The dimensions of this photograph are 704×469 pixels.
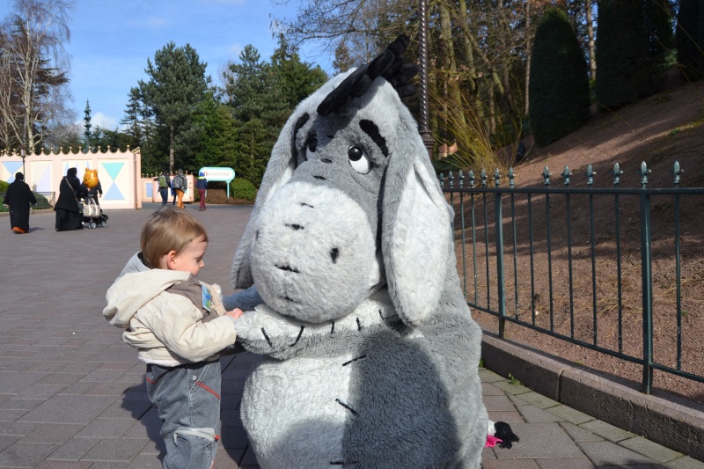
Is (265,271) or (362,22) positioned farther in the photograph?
(362,22)

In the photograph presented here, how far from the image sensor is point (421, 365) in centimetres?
221

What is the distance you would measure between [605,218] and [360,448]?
19.3 feet

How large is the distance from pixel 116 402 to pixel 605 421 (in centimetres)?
309

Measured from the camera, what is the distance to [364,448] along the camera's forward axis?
212 centimetres

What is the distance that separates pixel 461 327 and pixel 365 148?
80 centimetres

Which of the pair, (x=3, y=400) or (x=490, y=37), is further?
(x=490, y=37)

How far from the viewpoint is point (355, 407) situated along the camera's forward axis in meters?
2.19

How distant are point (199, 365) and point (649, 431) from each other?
2454 mm

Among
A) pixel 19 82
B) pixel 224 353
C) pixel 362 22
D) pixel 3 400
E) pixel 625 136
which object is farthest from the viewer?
pixel 19 82

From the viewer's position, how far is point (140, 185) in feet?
101

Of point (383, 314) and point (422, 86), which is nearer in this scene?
point (383, 314)

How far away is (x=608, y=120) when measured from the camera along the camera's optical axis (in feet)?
42.6

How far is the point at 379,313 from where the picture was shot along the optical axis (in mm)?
2320

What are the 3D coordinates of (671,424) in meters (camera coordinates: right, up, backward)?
(1.67, -1.00, -3.21)

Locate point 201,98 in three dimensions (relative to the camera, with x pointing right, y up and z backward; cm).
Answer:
(-1364, 1240, -5559)

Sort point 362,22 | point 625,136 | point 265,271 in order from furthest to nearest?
point 362,22 → point 625,136 → point 265,271

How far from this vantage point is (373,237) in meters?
2.22

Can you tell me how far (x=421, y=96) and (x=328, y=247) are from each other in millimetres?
5070

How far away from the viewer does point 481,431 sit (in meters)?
2.49

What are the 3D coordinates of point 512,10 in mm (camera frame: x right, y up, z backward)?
(4419, 6150, -16828)

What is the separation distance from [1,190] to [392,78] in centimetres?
2948

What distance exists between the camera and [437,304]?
235 cm
